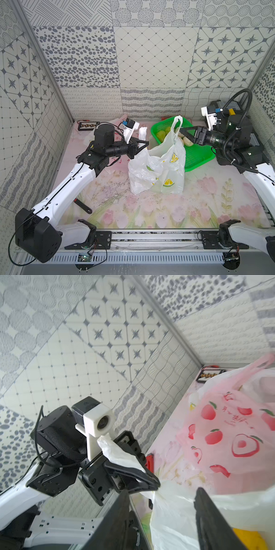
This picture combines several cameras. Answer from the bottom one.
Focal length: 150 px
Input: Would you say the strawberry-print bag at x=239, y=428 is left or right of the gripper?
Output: Right
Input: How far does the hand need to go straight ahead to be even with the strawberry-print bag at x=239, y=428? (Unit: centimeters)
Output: 28.8 centimeters
